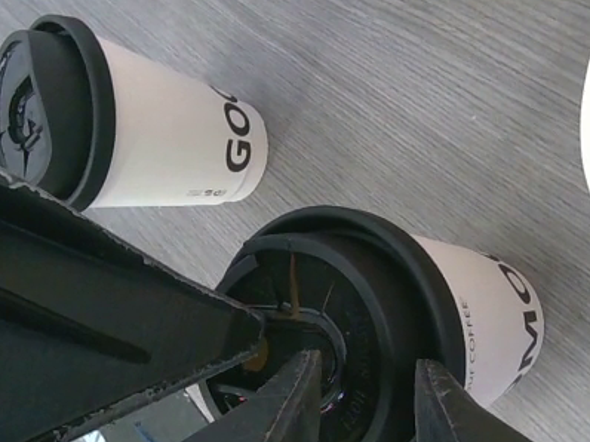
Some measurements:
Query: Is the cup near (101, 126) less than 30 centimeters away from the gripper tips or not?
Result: yes
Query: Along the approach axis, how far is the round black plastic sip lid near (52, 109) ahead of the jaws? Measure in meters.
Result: 0.133 meters
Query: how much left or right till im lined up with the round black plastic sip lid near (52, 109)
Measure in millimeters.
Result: 133 millimeters left
